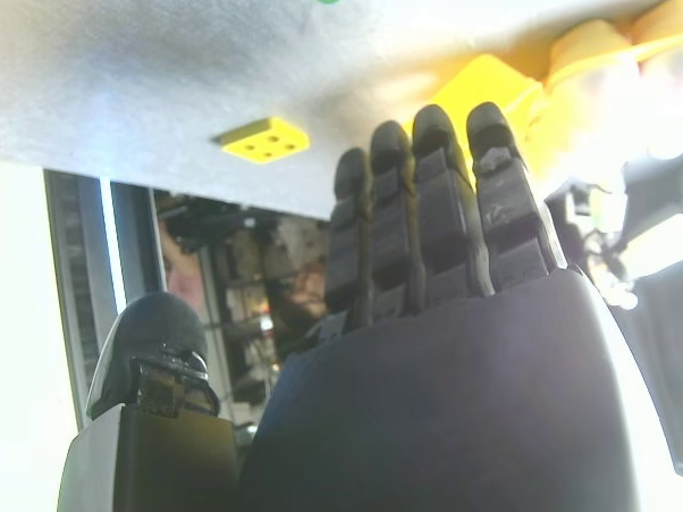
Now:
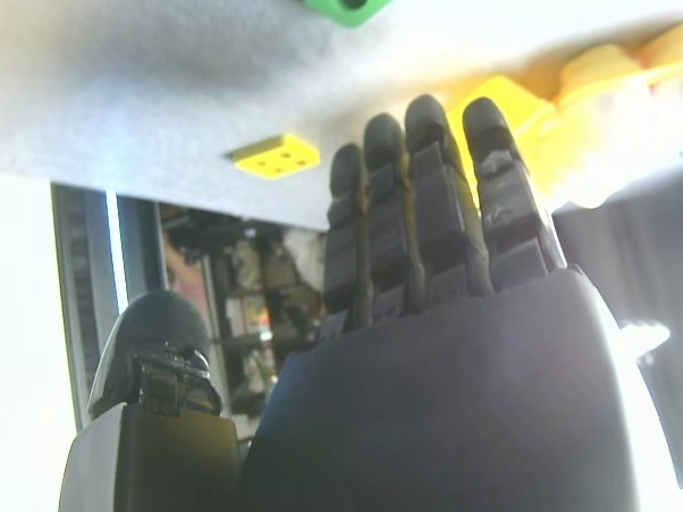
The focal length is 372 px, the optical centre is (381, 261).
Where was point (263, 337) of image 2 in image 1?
[264, 326]
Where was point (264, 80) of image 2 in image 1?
[246, 59]
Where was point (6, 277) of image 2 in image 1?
[1, 265]
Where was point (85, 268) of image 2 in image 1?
[81, 256]
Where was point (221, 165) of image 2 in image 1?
[209, 149]
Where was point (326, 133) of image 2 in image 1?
[314, 115]
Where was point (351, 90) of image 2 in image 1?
[335, 69]
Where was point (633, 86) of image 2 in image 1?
[622, 63]
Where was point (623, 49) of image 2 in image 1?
[612, 25]
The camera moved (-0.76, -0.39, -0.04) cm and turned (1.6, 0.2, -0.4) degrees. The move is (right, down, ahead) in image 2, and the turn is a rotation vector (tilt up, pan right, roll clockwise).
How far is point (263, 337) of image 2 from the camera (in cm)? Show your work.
In image 1: (264, 326)
Lens distortion: small
Without the rotation = (264, 326) rotated by (-1.6, -0.2, 0.4) degrees = (261, 336)
Parallax in x = 261 - 263 = -2 px, too small to triangulate
Depth by eye ≈ 138.8 cm
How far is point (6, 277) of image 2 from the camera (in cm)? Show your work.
In image 1: (1, 265)
Lens distortion: too large to triangulate
Depth by eye ≈ 32.3 cm
